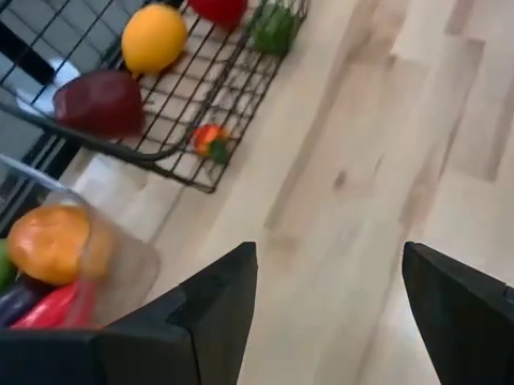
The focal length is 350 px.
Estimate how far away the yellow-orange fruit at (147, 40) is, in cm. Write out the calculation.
Real span: about 6.4 cm
Opposite edges: (121, 40), (185, 40)
Span in pixels = 185 - 121 = 64 px
Distance = focal length * real span / span in pixels = 350 * 6.4 / 64 = 35.0 cm
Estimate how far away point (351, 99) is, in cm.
35.3
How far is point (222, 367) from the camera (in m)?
0.075
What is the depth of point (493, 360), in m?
0.064
